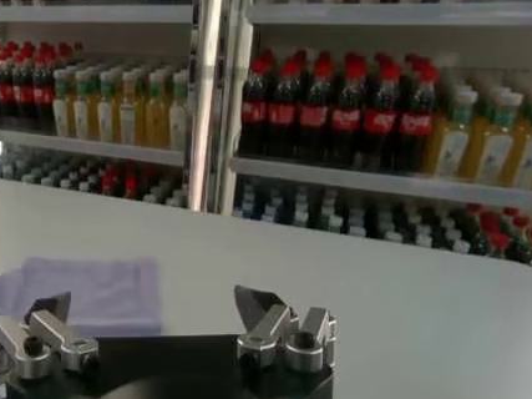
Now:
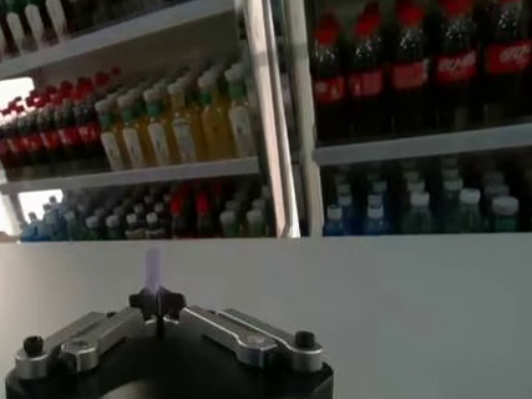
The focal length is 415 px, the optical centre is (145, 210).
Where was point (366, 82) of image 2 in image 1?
[281, 113]
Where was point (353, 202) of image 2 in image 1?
[253, 209]
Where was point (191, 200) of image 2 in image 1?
[122, 178]
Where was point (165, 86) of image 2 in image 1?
[120, 72]
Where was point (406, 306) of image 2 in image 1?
[248, 262]
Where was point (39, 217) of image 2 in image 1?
out of view
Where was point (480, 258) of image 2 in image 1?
[303, 243]
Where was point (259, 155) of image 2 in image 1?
[187, 152]
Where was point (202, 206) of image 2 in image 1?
[130, 185]
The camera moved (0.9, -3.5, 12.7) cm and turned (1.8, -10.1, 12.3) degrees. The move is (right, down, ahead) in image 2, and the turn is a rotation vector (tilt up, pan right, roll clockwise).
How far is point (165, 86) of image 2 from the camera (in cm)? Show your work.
In image 1: (120, 72)
Lens distortion: small
With the camera's turn undone = (120, 72) rotated by (-1.8, 10.1, -12.3) degrees = (165, 87)
Shift in y = 87 − 86 = 1 px, too small to triangulate
Estimated depth ≈ 104.7 cm
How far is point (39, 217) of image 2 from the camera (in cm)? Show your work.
In image 1: out of view, so can't triangulate
Estimated depth ≈ 147.5 cm
